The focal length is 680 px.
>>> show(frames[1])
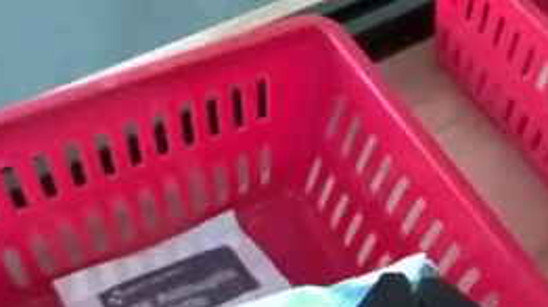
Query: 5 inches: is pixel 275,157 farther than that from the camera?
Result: yes
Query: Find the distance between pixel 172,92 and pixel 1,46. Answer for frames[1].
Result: 53 inches or so.
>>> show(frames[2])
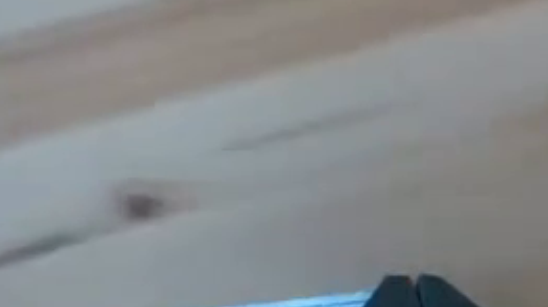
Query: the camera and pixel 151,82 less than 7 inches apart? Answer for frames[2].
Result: yes
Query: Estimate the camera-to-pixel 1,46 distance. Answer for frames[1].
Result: Somewhere near 56 inches.
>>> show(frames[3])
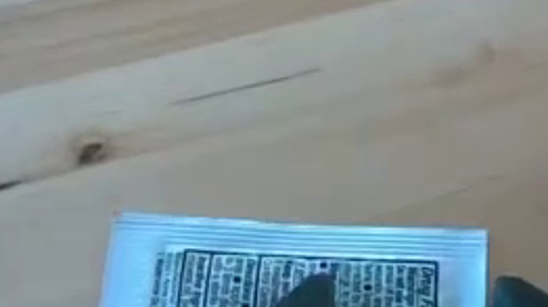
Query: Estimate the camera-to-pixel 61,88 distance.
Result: Its depth is about 5 inches.
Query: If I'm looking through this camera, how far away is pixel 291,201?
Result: 5 inches, roughly.
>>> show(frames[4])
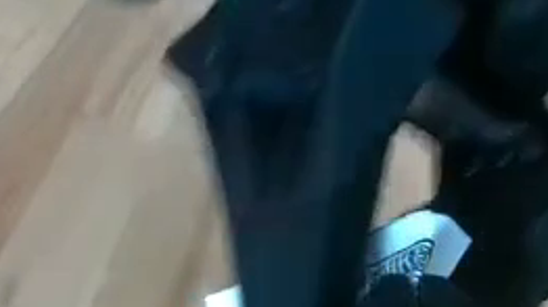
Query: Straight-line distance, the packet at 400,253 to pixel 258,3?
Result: I get 2 inches.
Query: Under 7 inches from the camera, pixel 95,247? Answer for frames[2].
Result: yes
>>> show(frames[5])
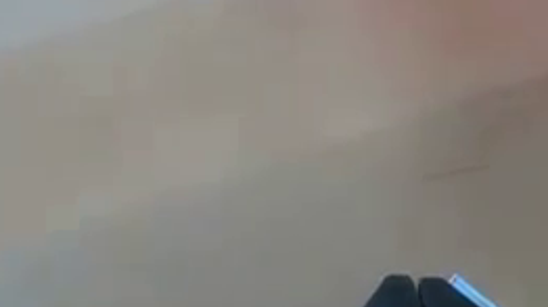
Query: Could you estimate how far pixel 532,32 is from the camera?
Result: Its depth is about 6 inches.
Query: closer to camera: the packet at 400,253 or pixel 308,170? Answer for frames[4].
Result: It looks like pixel 308,170 is nearer.
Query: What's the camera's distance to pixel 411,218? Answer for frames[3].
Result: Maybe 4 inches.
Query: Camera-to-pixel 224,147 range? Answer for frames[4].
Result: 5 inches from the camera.
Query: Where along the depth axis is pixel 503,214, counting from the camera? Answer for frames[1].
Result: The depth is 8 inches.
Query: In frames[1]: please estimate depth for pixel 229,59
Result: Roughly 7 inches from the viewpoint.
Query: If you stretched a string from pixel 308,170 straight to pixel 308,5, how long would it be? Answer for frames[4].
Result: ~1 inch
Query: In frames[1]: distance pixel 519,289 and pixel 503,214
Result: ~3 inches
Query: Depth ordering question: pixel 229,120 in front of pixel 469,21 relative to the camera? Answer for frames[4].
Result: yes
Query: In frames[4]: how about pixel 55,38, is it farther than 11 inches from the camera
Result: yes
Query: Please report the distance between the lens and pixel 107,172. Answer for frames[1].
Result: Pixel 107,172 sits about 7 inches away.
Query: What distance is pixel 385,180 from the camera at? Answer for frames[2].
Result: Close to 4 inches.
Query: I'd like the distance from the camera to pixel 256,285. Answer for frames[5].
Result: I'd estimate 5 inches.
